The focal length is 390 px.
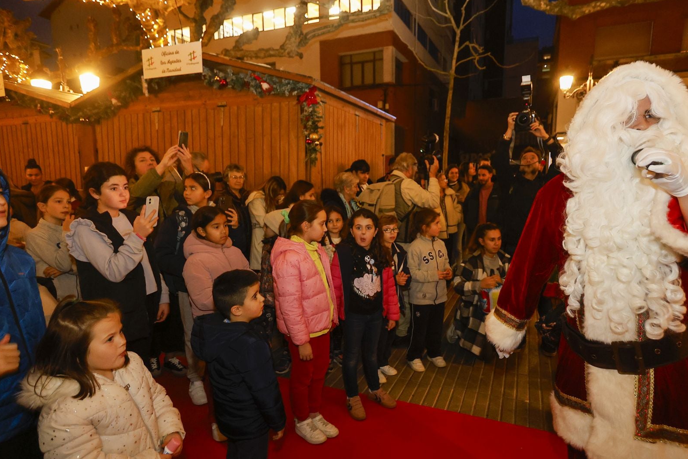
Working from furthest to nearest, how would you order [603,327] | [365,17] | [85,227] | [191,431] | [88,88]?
1. [365,17]
2. [88,88]
3. [191,431]
4. [85,227]
5. [603,327]

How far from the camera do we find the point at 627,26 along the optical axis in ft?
49.4

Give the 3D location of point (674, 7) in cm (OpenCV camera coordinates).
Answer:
(1238, -830, 1421)

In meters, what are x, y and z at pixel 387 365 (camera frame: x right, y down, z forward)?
(0.48, 1.46, 4.20)

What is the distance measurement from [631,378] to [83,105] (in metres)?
9.37

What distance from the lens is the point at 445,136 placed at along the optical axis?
14.6m

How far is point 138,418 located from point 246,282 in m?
0.85

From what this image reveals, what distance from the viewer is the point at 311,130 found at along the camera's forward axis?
6332 mm

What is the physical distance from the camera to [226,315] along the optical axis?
2.36 metres

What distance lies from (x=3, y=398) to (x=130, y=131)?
7188mm

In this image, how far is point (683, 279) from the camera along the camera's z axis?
55.6 inches

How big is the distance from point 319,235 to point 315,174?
3757 mm

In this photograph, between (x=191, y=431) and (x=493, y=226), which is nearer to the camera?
(x=191, y=431)

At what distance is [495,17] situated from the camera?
36.4m

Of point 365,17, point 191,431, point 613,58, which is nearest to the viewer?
point 191,431

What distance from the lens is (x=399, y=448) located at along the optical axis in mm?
2972

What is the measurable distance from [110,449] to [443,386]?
9.78ft

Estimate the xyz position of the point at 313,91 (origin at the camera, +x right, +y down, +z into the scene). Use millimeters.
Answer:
(-469, -2198, 6327)

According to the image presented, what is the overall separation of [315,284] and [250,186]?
4.55 metres

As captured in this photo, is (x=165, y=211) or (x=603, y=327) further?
(x=165, y=211)

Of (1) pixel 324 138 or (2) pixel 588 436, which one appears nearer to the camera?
(2) pixel 588 436

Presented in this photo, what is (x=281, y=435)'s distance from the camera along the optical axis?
2612mm

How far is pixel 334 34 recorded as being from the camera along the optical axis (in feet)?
58.6
